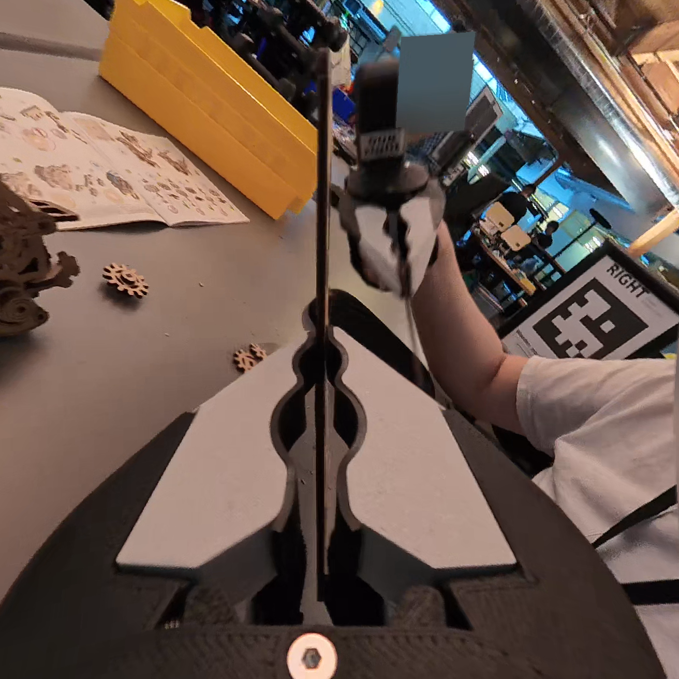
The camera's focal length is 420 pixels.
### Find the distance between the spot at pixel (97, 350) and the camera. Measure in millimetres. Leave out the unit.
231

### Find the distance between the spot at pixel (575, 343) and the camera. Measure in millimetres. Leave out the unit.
869

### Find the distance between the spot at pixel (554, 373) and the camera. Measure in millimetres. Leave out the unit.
473

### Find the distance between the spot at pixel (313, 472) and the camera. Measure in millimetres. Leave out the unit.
282

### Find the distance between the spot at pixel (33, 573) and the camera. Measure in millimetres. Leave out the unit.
59

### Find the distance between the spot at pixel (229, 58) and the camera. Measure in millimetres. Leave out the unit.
668

